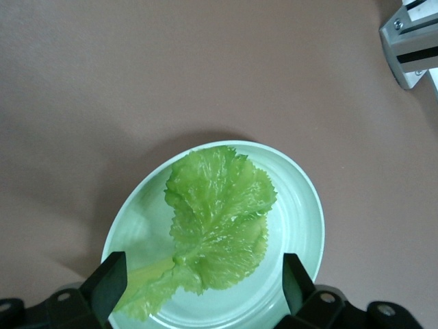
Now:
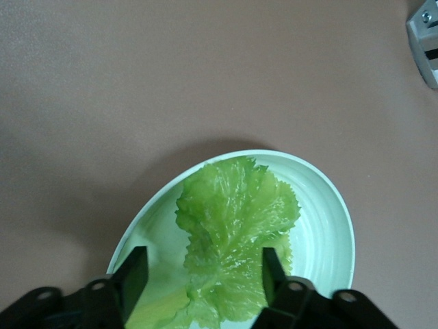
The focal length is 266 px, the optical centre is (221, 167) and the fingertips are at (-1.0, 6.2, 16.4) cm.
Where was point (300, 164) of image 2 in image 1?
[275, 154]
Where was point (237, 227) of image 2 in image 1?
[218, 207]
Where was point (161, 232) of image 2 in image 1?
[152, 209]
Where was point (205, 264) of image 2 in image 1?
[188, 234]
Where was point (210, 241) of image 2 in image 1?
[193, 216]
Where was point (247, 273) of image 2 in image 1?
[227, 248]
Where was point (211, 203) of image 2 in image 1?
[196, 185]
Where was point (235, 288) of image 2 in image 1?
[216, 260]
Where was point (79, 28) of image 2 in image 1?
[86, 34]
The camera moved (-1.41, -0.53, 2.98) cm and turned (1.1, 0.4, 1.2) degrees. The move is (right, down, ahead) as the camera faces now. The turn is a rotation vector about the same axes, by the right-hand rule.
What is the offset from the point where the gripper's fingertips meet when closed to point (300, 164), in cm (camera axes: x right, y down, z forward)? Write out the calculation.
Same point in image 1: (275, 154)
Lens distortion: small
Corrected for the turn = (275, 154) rotated by (-1.1, -0.4, -1.2) degrees = (273, 158)
Shift in x = 273 − 300 = -27 px
Pixels from centre = 273 − 221 = 52 px
Depth = (focal length × move right − pixels from centre × move ahead) ÷ shift = (266 × (-1.41) − 52 × 2.98) ÷ (-27) = (-375.06 − 154.96) ÷ (-27) = -530.02 ÷ (-27) = 19.6 cm
Right of the camera = (x − centre x) × depth ÷ focal length = (300 − 221) × 19.6 ÷ 266 = 5.8 cm
Down from the camera = (y − centre y) × depth ÷ focal length = (164 − 167) × 19.6 ÷ 266 = -0.2 cm
From the fingertips = (right, down, depth) − fingertips = (5.8, -0.2, 19.6) − (-1.0, 6.2, 16.4) = (6.8, -6.4, 3.2) cm
Is that point where the fingertips would close? no
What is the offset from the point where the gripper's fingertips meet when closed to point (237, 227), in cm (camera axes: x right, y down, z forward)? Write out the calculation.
Same point in image 1: (218, 207)
Lens distortion: small
Corrected for the turn = (218, 207) rotated by (-1.1, -0.4, -1.2) degrees = (217, 212)
Shift in x = 217 − 237 = -20 px
Pixels from centre = 217 − 221 = -4 px
Depth = (focal length × move right − pixels from centre × move ahead) ÷ shift = (266 × (-1.41) − (-4) × 2.98) ÷ (-20) = (-375.06 − (-11.92)) ÷ (-20) = -363.14 ÷ (-20) = 18.2 cm
Right of the camera = (x − centre x) × depth ÷ focal length = (237 − 221) × 18.2 ÷ 266 = 1.1 cm
Down from the camera = (y − centre y) × depth ÷ focal length = (227 − 167) × 18.2 ÷ 266 = 4.1 cm
From the fingertips = (right, down, depth) − fingertips = (1.1, 4.1, 18.2) − (-1.0, 6.2, 16.4) = (2.1, -2.1, 1.8) cm
Is that point where the fingertips would close? no
